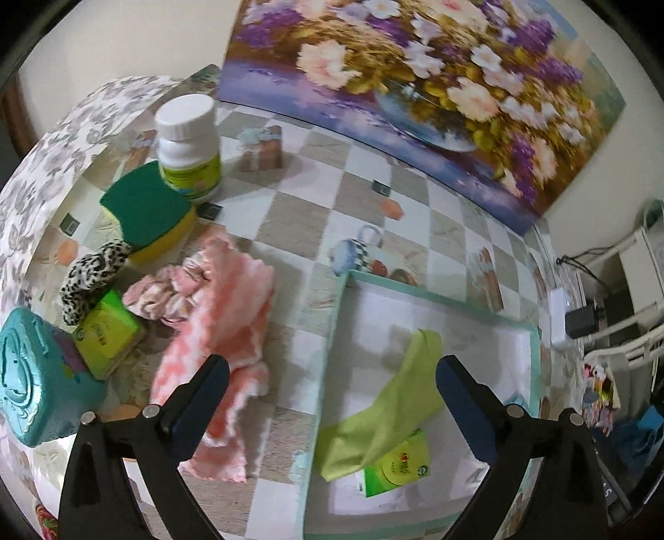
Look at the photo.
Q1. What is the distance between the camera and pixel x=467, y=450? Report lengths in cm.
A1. Pixel x=467, y=450 sits about 20.9 centimetres away.

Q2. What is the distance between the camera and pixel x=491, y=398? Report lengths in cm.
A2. Pixel x=491, y=398 sits about 7.1 centimetres away.

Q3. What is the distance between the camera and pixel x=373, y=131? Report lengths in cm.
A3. Pixel x=373, y=131 sits about 32.0 centimetres away.

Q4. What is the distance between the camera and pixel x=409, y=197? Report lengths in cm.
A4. Pixel x=409, y=197 sits about 31.6 centimetres away.

